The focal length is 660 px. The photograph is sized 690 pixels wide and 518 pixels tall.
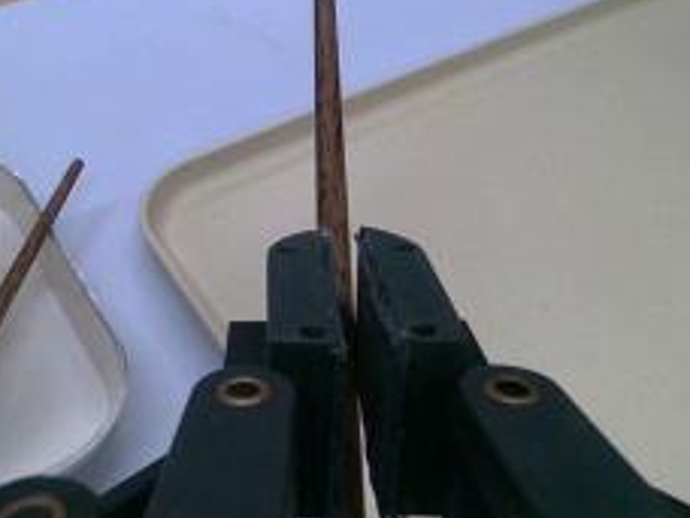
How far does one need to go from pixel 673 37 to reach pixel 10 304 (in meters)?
0.360

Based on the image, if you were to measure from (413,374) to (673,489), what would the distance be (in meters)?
0.154

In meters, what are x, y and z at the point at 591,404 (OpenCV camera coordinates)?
(0.076, 0.045, 0.214)

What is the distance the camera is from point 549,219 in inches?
10.60

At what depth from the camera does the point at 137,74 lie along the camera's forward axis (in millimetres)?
330

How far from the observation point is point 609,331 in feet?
0.764

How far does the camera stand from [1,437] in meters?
0.189

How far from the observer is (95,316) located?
0.206 metres

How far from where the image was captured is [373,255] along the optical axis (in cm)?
9.6

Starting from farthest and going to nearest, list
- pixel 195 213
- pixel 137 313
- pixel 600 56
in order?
pixel 600 56 → pixel 195 213 → pixel 137 313

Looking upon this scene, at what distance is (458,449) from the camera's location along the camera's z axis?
0.073m

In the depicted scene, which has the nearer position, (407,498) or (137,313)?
(407,498)

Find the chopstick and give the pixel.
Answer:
(328,98)

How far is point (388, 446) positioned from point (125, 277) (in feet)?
0.589

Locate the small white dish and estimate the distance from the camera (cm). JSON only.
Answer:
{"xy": [77, 371], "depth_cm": 20.7}

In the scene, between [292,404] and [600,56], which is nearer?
[292,404]

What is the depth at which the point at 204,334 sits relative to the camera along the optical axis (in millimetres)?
223

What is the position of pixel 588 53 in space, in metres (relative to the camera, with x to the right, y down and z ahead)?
(0.127, -0.109, 0.360)

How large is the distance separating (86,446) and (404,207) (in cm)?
15.2
